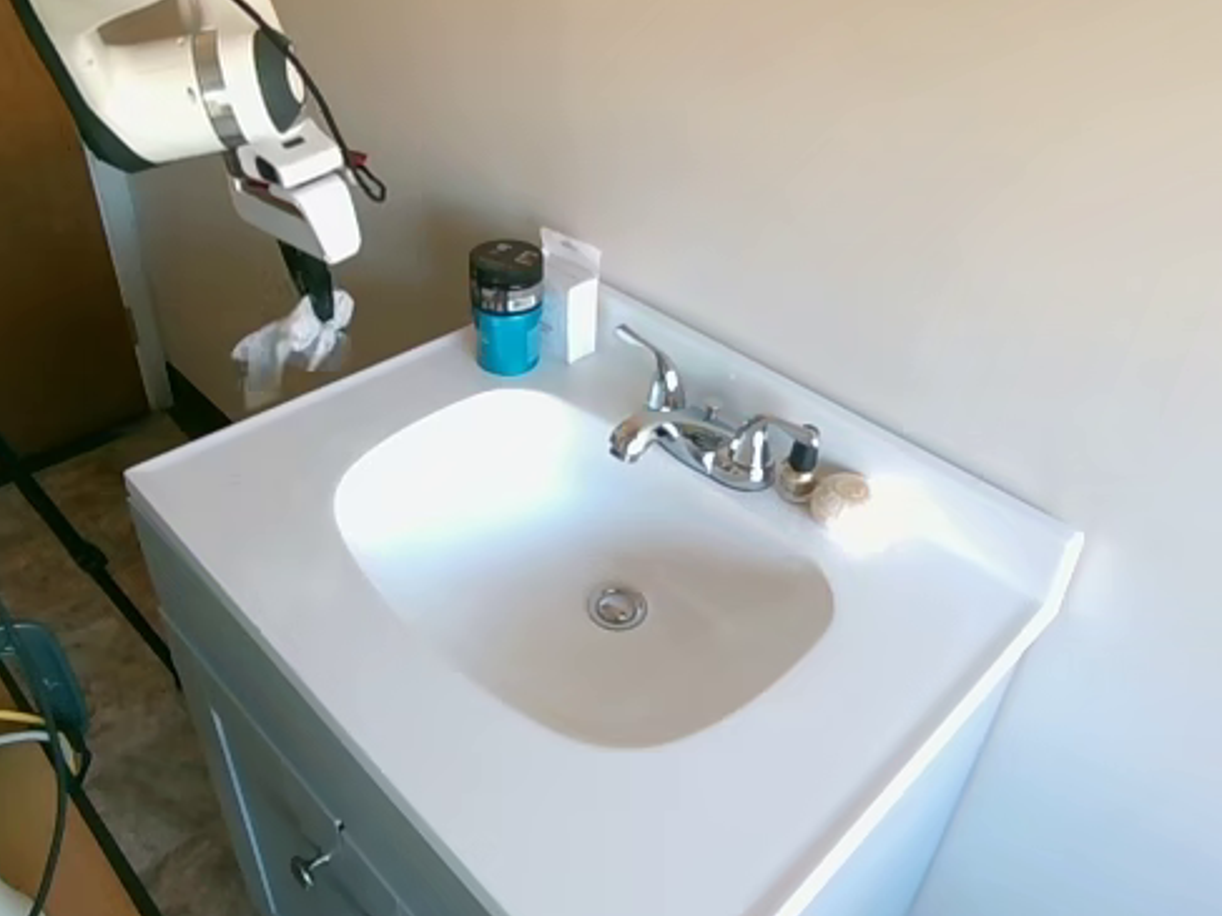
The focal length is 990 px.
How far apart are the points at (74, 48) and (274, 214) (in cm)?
30.0
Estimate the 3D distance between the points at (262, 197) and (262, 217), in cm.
2.6
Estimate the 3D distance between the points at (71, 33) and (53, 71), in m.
0.056
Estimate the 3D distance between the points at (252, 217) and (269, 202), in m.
0.062
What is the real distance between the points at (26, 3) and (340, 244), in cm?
33.5
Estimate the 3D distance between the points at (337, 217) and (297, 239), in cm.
6.8
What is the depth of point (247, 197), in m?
1.007
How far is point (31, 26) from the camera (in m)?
0.653
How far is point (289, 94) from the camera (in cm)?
81.3
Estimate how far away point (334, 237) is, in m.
0.915
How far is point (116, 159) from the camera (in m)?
0.801
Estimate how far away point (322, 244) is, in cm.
91.1
